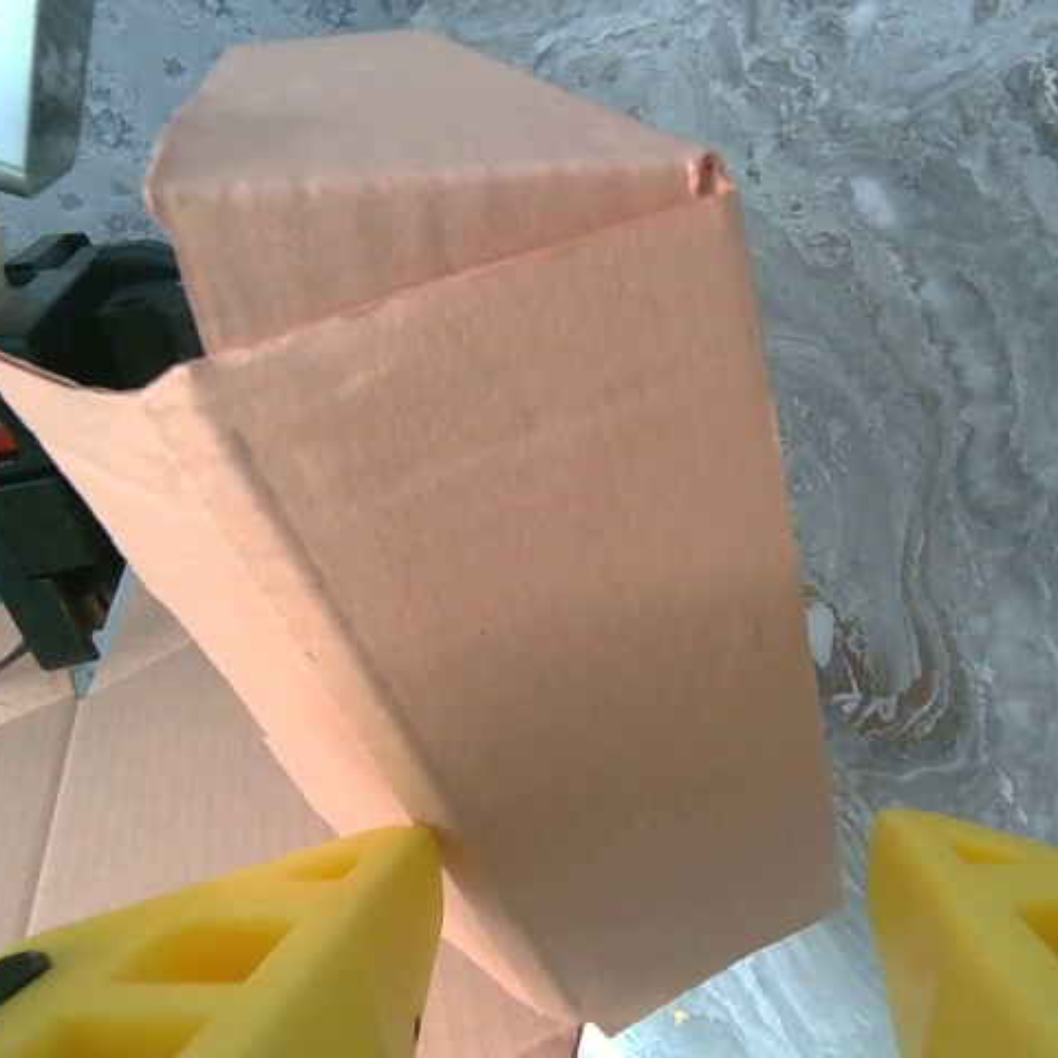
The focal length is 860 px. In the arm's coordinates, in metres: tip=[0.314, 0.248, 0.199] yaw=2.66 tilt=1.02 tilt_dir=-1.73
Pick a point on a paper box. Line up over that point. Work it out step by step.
Paper box: pixel (455, 501)
Going straight down, the gripper lands at: (669, 860)
Gap right in the picture ~ 0.005 m, after correcting for the viewing angle (in raw pixels, the point is left of the landing spot)
Gap up in the picture ~ 0.022 m
Picture right, in the arm's axes = (cos(yaw), sin(yaw)) = (cos(2.66), sin(2.66)) = (-0.886, 0.463)
Picture up, in the arm's axes = (-sin(yaw), cos(yaw)) = (-0.463, -0.886)
Move = gap right * picture right + gap up * picture up = 0.005 * (-0.886, 0.463) + 0.022 * (-0.463, -0.886) = (-0.015, -0.017) m
New position = tip + move = (0.314, 0.248) + (-0.015, -0.017) = (0.299, 0.231) m
Length of the move = sqrt((-0.015)**2 + (-0.017)**2) = 0.023 m
Lined up before the move (within 0.02 m)? 0.023 >= 0.02, so no
